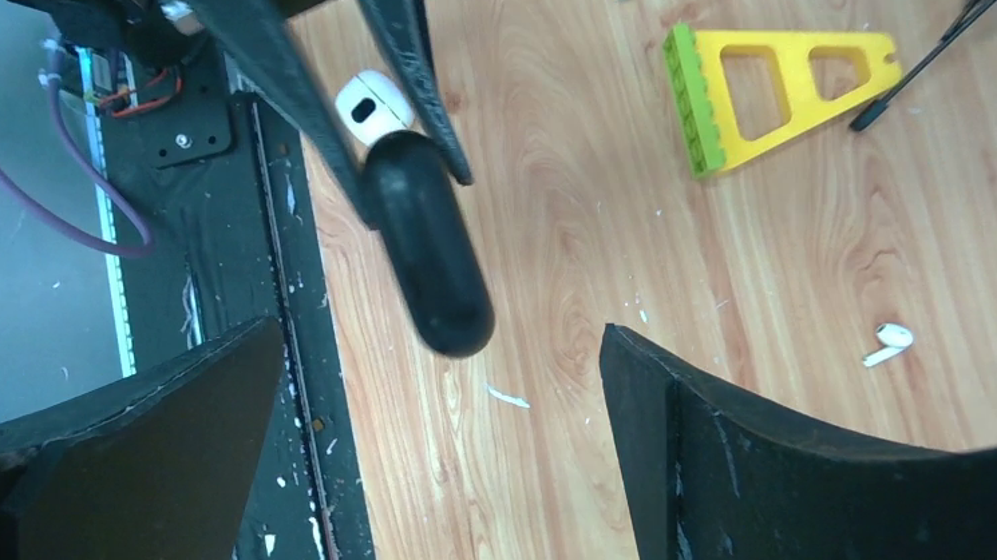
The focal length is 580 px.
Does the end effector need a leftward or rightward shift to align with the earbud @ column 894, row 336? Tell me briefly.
Right!
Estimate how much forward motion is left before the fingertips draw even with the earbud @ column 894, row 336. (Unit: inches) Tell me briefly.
4.4 inches.
